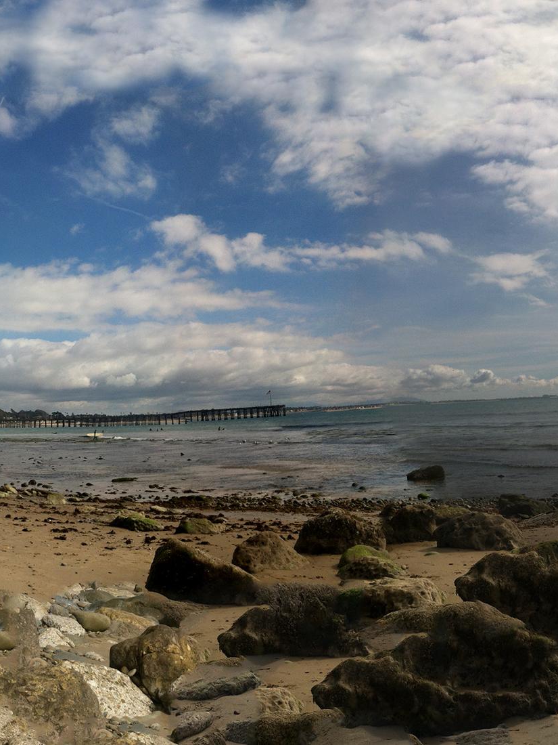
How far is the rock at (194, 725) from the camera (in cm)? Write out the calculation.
Edge pixels: (170, 736), (213, 715)
True size ≈ 37.5 cm
Apparent size = √((213 - 170)² + (736 - 715)²) = 48 px
Focal length ≈ 660 px
Depth = focal length × true size / apparent size = 660 × 37.5 / 48 = 515.6 cm
